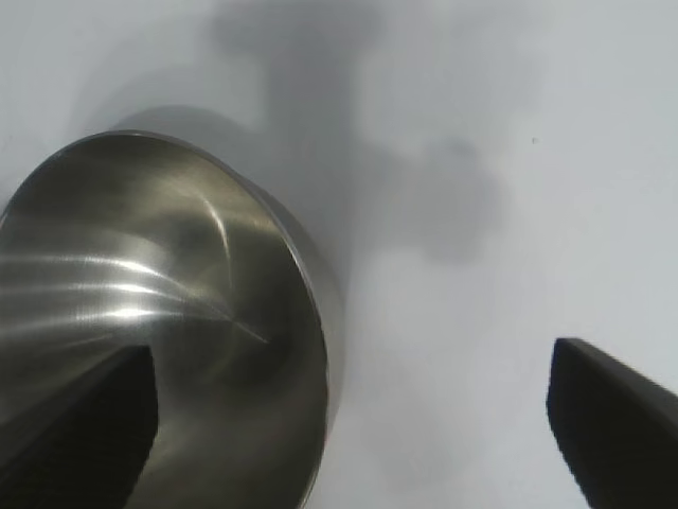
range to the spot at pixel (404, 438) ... 301 mm
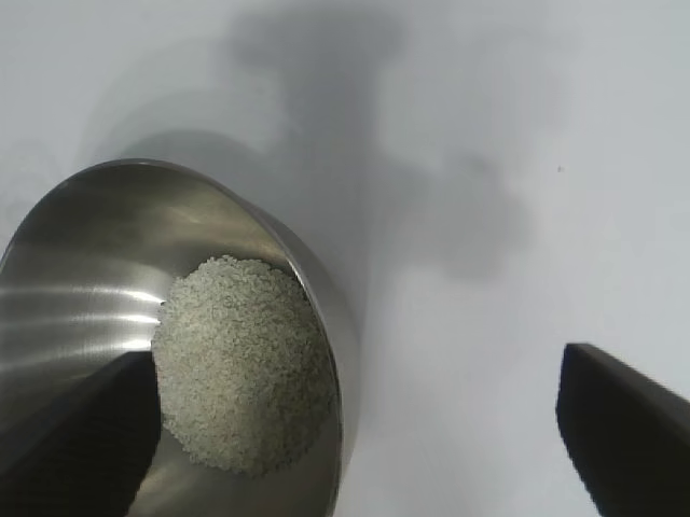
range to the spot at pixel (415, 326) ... 296 mm
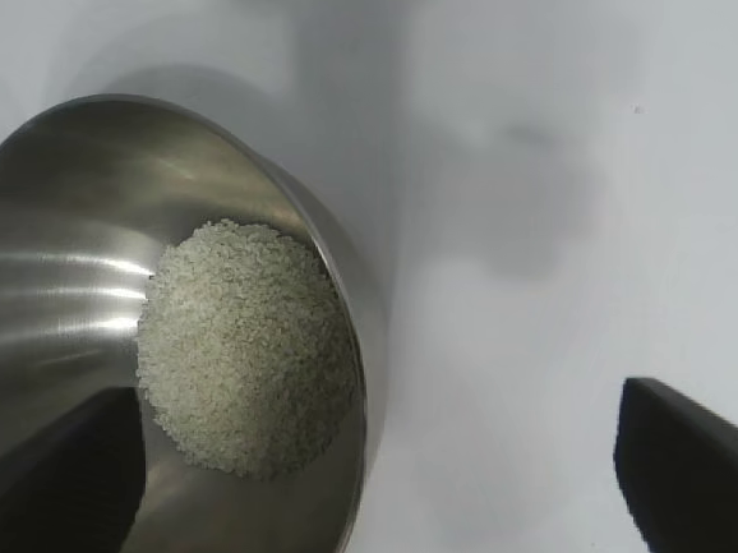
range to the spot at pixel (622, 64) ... 264 mm
